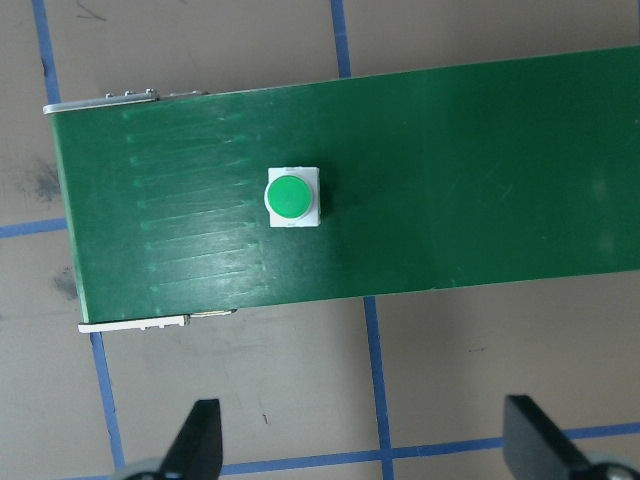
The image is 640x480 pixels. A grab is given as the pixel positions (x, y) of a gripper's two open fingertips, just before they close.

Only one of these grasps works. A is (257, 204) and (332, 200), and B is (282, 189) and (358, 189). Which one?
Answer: A

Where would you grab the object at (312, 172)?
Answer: [[253, 196], [335, 196]]

